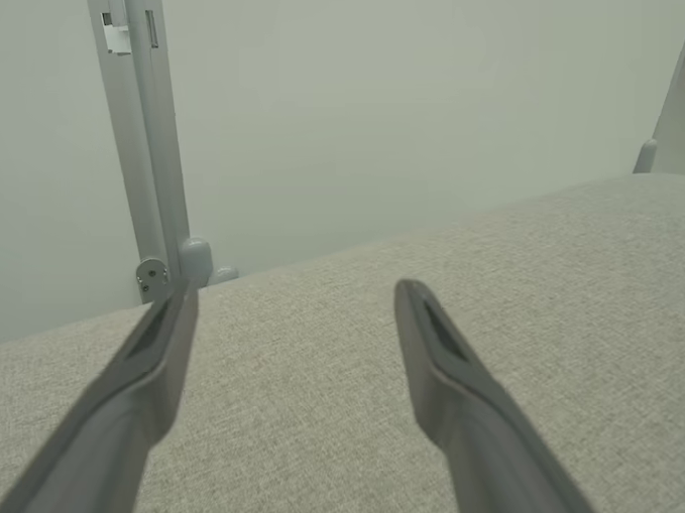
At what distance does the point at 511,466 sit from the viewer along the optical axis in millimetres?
70

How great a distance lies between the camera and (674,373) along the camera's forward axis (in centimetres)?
23.6

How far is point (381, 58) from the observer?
0.644 metres

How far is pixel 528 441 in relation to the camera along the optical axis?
73mm

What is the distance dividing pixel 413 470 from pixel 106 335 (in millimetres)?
176

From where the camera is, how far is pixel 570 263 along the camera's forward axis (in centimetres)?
33.1

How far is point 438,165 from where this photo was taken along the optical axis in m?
0.784

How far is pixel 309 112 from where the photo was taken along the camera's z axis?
62.1 cm

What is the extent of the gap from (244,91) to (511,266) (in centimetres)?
37.7

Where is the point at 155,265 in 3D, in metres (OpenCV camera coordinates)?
(-0.228, 0.011, 0.579)

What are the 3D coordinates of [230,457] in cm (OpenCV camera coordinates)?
(-4.2, 7.6, 17.9)

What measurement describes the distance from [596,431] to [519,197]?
779 millimetres

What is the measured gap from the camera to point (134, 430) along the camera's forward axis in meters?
0.070

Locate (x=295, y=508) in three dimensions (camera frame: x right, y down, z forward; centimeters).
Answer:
(-1.6, 8.5, 16.2)

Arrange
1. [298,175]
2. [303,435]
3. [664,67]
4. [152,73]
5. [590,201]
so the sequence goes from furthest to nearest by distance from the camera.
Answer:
[664,67] > [298,175] > [152,73] > [590,201] > [303,435]

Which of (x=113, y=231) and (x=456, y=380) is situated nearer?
(x=456, y=380)

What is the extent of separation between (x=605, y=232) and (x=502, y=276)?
0.119m

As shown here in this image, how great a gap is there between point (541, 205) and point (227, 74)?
1.151 ft

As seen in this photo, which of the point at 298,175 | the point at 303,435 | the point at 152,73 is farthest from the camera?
the point at 298,175

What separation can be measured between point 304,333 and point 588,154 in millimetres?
908

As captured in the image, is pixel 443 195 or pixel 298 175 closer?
pixel 298 175

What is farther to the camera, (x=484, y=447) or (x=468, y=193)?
(x=468, y=193)

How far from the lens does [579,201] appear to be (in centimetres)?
45.0
